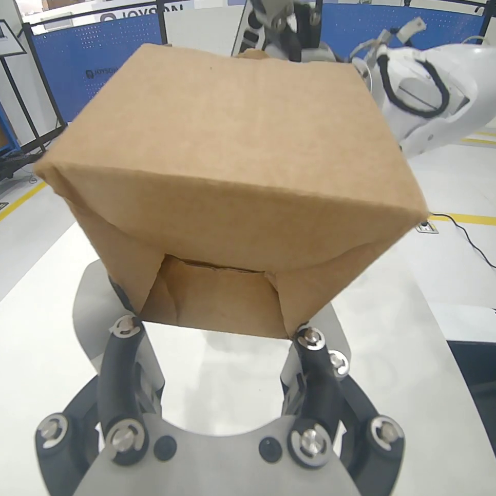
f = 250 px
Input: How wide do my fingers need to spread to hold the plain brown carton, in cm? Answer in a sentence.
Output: I'd put it at 10.9 centimetres.
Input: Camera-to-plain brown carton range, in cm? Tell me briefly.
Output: About 4.9 centimetres.
